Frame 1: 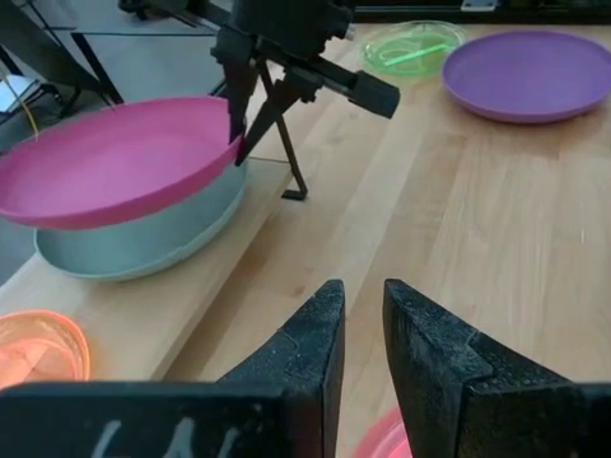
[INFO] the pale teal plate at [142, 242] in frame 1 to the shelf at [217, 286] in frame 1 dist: 8.7cm
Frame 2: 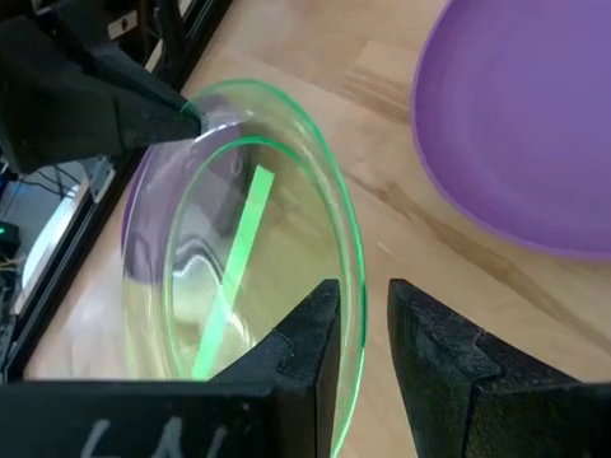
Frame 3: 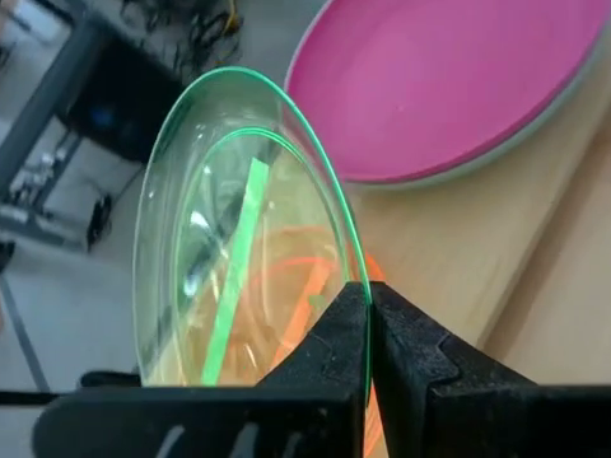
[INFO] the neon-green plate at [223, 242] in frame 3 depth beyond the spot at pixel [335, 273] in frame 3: 3.1cm
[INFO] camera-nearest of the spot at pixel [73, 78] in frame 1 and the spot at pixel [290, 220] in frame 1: the spot at pixel [290, 220] in frame 1
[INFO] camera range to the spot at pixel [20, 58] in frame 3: 224.1cm
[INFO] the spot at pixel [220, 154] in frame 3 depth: 18.2cm
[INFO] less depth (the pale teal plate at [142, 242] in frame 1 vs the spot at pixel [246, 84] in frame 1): the spot at pixel [246, 84] in frame 1
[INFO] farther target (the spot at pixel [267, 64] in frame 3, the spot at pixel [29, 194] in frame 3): the spot at pixel [29, 194] in frame 3
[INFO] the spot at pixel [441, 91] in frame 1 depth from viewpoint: 52.0cm
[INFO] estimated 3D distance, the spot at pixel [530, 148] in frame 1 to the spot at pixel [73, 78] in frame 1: 297.5cm
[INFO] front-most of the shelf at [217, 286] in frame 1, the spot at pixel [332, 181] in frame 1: the shelf at [217, 286] in frame 1
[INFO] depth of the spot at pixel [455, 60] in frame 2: 23.3cm
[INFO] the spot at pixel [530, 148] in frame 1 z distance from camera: 41.7cm
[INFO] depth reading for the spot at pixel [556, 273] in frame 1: 31.5cm
